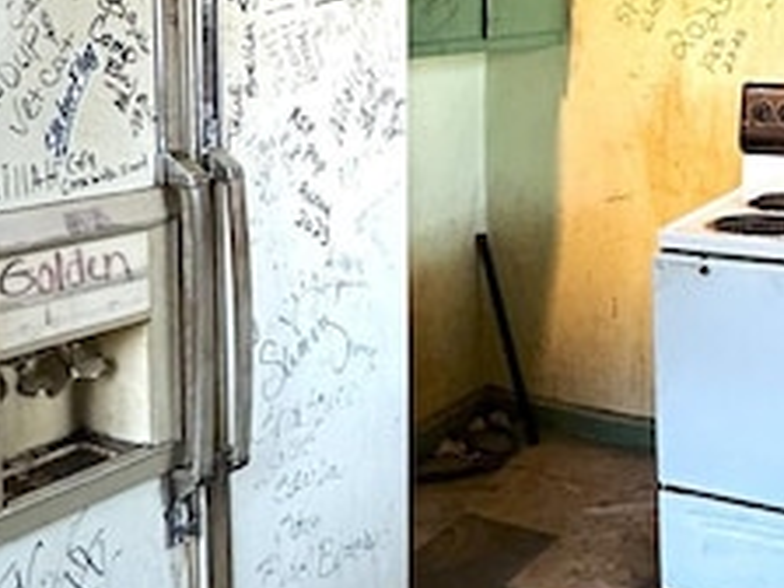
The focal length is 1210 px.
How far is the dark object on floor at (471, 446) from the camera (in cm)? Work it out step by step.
Edges: (416, 479), (519, 417)
True size ≈ 37.2 cm
Size in pixels = √((519 - 416)² + (479 - 417)²) = 120 px
Distance = focal length · true size / size in pixels = 1210 · 37.2 / 120 = 375.1 cm
